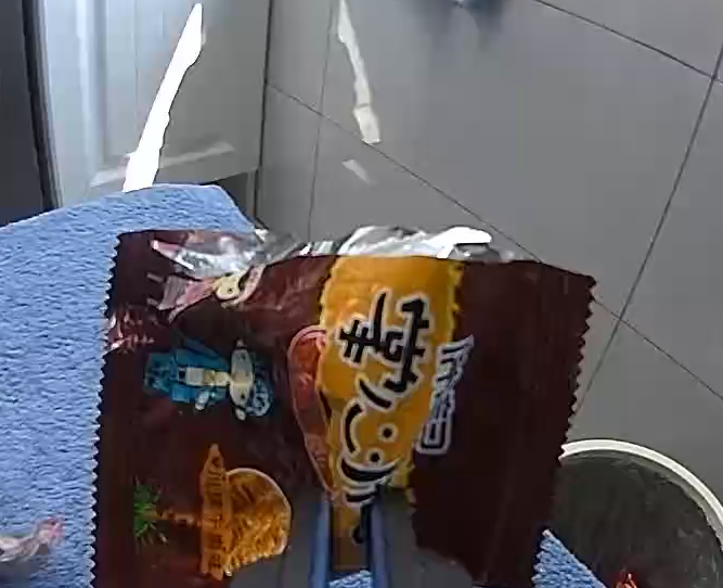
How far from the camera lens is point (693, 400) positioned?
2.226ft

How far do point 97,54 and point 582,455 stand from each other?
0.884 meters

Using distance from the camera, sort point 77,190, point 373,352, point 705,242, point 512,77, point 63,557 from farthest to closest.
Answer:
point 77,190
point 512,77
point 705,242
point 63,557
point 373,352

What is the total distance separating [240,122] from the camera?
1191 mm

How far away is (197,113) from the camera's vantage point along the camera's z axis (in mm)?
1122

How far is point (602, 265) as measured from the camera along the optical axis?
0.732 meters

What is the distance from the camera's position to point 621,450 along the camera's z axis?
2.047ft

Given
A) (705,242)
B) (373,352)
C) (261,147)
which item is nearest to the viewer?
(373,352)

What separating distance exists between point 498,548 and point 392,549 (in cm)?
3.6

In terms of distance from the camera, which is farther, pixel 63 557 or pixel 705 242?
pixel 705 242

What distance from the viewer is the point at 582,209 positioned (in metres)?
0.729

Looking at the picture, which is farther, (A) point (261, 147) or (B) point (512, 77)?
(A) point (261, 147)

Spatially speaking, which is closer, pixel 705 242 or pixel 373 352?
pixel 373 352

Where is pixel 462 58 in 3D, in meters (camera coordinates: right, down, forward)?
(0.127, -0.297, 0.796)

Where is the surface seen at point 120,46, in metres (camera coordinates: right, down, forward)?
(-0.378, -0.396, 0.955)

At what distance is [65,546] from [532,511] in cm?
22.7

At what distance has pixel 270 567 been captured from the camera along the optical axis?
0.094 meters

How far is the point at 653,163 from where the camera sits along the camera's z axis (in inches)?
25.05

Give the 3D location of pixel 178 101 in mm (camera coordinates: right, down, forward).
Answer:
(-313, -333, 1083)

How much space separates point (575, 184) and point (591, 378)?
243 mm

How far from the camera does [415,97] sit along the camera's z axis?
89.1 cm

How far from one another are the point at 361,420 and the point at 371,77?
2.962 feet

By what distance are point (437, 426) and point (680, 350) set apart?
65.6 centimetres
